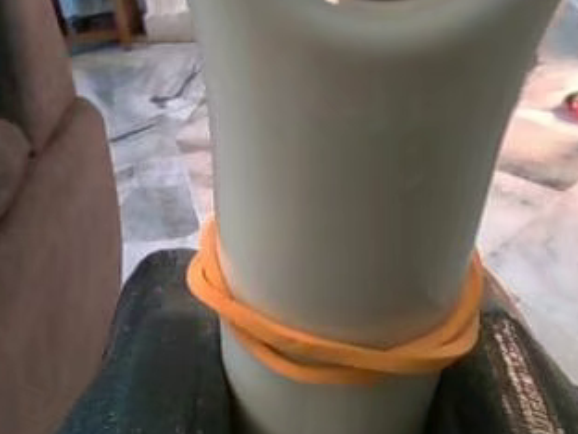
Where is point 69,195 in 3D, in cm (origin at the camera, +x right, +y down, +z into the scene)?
(-28.8, -2.8, 97.9)

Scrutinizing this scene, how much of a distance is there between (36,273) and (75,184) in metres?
0.164

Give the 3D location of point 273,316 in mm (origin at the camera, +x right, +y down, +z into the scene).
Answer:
(-1, 8, 60)

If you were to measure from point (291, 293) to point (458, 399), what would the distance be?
0.058ft

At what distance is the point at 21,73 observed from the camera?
3.085 feet

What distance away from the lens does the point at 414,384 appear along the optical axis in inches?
2.50

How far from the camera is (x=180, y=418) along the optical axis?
0.065m

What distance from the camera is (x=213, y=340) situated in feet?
0.248

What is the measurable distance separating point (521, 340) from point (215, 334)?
1.38 inches

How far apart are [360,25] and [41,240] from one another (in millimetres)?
887

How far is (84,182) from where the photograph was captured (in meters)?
1.033

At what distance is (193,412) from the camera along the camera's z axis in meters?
0.066

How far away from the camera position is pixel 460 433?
0.204 ft

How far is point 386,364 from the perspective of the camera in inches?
2.36

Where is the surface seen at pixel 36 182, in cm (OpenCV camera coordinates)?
(-30.8, -4.2, 90.9)

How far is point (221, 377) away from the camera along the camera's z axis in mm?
72
